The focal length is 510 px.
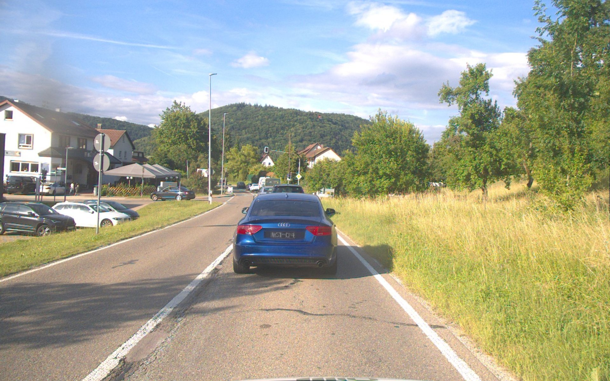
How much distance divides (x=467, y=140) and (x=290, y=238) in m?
25.9

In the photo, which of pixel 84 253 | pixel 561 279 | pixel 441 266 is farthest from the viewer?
pixel 84 253

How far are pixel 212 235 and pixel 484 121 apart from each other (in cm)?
2164

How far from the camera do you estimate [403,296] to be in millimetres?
7394

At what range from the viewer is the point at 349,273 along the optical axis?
9189 millimetres

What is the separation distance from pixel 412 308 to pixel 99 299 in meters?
4.18

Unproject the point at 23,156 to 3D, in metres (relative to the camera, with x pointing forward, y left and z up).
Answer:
(60.95, 34.02, 3.49)

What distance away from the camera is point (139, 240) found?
14343 millimetres

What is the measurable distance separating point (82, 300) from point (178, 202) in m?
40.6

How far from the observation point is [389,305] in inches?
266

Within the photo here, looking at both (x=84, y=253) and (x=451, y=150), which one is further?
(x=451, y=150)

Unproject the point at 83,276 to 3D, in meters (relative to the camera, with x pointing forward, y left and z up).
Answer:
(8.57, 3.78, -1.41)

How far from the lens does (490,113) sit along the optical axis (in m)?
31.2

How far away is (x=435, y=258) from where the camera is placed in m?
9.53

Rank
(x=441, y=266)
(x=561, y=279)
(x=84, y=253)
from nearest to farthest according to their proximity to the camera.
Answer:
(x=561, y=279)
(x=441, y=266)
(x=84, y=253)

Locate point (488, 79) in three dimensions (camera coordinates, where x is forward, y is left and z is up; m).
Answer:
(30.46, -10.57, 6.13)

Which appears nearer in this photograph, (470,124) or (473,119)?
(470,124)

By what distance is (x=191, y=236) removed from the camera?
15.3m

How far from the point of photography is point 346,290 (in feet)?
25.6

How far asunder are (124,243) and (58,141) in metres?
55.8

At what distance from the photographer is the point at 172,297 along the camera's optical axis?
7043 millimetres

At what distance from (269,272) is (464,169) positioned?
25930 mm

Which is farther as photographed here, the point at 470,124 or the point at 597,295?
the point at 470,124
